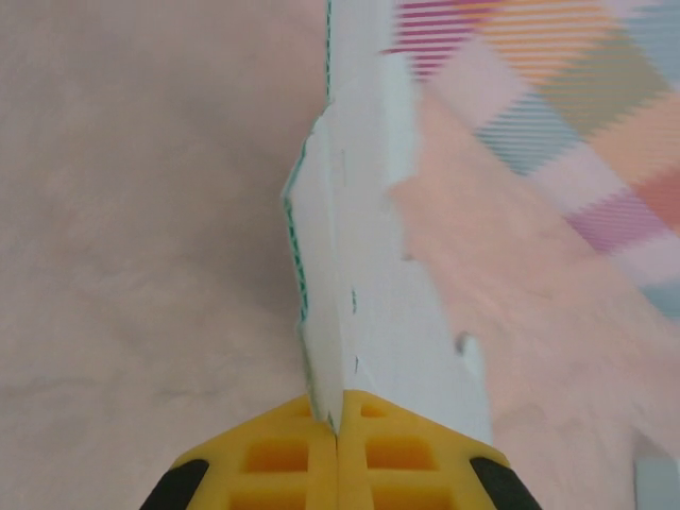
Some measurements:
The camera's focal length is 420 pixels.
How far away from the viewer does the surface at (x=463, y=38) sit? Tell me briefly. The distance from the camera to the surface at (x=463, y=38) is 42.5 cm.
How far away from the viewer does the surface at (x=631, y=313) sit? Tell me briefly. The distance from the camera to the surface at (x=631, y=313) is 54.5 cm.
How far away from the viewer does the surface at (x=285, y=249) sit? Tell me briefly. The distance from the camera to the surface at (x=285, y=249) is 29.9 cm.
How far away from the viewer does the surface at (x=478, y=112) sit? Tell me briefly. The distance from the camera to the surface at (x=478, y=112) is 47.8 cm.
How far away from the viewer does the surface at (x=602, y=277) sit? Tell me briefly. The distance from the camera to the surface at (x=602, y=277) is 53.8 cm.
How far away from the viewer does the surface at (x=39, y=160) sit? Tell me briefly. The distance from the camera to the surface at (x=39, y=160) is 23.4 cm.
